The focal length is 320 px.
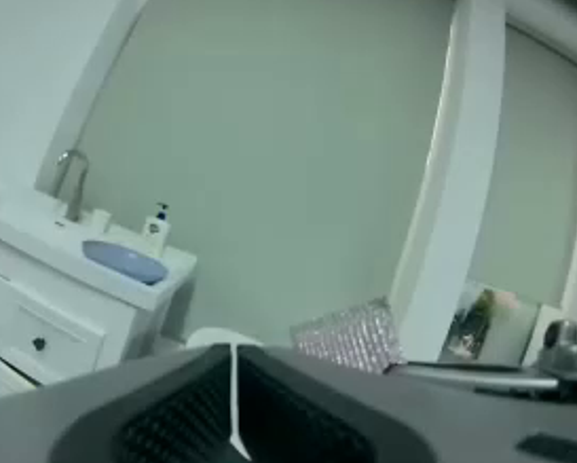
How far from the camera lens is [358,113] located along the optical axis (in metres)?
1.39

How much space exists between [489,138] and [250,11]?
4.180ft

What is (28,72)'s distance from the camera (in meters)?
1.06

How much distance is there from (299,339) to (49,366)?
29.67 inches

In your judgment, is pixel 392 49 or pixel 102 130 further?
pixel 392 49

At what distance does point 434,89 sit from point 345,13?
58.9 centimetres

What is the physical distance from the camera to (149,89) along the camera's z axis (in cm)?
128.0

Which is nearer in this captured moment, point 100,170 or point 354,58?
point 100,170

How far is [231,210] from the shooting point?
1316 mm

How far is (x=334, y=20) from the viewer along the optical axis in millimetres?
1394

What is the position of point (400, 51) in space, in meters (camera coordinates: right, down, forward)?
(0.588, -0.879, 1.429)

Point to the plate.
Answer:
[125,263]

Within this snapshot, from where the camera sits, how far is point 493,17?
1317 mm

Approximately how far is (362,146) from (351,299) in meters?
0.67

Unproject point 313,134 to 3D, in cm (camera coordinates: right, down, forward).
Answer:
(11.9, -42.6, 136.7)

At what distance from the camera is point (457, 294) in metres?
1.26

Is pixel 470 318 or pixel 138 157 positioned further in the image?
pixel 470 318

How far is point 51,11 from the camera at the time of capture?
3.500 ft
